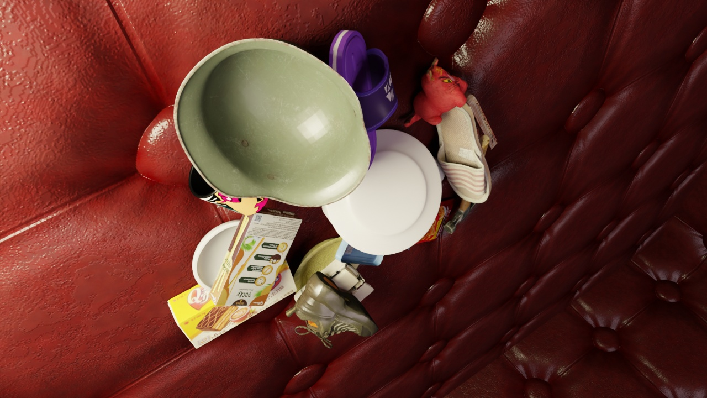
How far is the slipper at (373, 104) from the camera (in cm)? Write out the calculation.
Opposite edges: (342, 30), (371, 164)
Real size across the line of sight: about 21.9 cm
Size in the image = sqrt((371 - 342)^2 + (164 - 30)^2) = 137 px
Focal length: about 510 px
Depth = focal length * real size / size in the image = 510 * 21.9 / 137 = 81.5 cm
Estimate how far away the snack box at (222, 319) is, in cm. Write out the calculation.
Opposite edges: (178, 327), (289, 266)
Real size across the line of sight: about 24.9 cm
Size in the image = sqrt((289 - 178)^2 + (327 - 266)^2) = 127 px
Depth = focal length * real size / size in the image = 510 * 24.9 / 127 = 100.0 cm
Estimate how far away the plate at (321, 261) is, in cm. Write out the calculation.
Opposite edges: (293, 279), (341, 238)
Real size across the line of sight: about 14.0 cm
Size in the image = sqrt((341 - 293)^2 + (279 - 238)^2) = 63 px
Depth = focal length * real size / size in the image = 510 * 14.0 / 63 = 113.3 cm
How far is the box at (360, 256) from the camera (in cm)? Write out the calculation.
Opposite edges: (337, 249), (380, 264)
Real size across the line of sight: about 9.8 cm
Size in the image = sqrt((380 - 337)^2 + (264 - 249)^2) = 46 px
Depth = focal length * real size / size in the image = 510 * 9.8 / 46 = 108.7 cm
